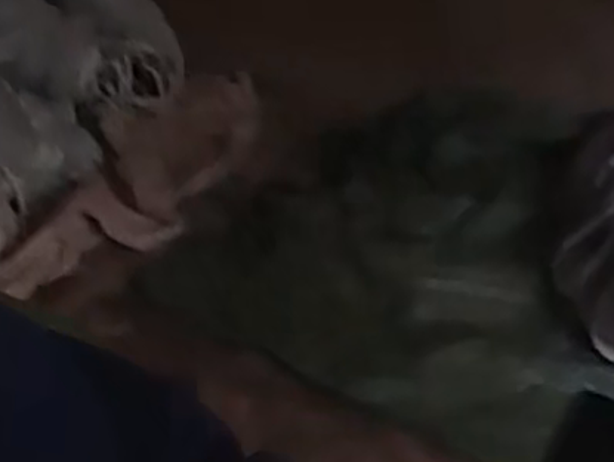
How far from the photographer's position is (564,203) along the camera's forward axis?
1343mm

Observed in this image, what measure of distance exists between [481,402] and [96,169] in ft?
2.090

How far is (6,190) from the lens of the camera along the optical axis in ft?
4.247

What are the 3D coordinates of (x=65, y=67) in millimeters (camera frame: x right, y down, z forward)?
(-369, -250, 1537)

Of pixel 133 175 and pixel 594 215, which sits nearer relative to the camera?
pixel 594 215

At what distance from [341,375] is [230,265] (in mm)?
234

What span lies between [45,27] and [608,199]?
2.966 feet

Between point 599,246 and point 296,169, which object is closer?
point 599,246

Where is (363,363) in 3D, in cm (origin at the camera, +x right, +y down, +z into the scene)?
(6.6, 15.6, 118.4)

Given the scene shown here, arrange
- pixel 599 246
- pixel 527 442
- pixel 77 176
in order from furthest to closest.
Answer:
pixel 77 176
pixel 599 246
pixel 527 442

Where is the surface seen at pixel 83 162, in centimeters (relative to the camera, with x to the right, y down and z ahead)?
(-31.5, -9.7, 141.5)

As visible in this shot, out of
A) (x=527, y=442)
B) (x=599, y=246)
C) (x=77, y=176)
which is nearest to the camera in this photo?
(x=527, y=442)

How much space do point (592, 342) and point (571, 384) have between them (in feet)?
0.216

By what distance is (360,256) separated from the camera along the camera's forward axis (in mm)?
1333

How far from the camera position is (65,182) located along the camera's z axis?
1.383 m

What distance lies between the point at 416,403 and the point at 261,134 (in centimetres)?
60.2

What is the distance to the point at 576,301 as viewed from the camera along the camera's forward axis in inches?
48.80

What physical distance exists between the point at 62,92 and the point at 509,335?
2.483 feet

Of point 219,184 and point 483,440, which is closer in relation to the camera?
point 483,440

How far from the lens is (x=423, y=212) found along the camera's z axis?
1456mm

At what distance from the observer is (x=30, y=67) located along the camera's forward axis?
4.898 feet

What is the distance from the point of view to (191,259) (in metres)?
1.330

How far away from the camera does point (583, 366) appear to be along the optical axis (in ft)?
3.916
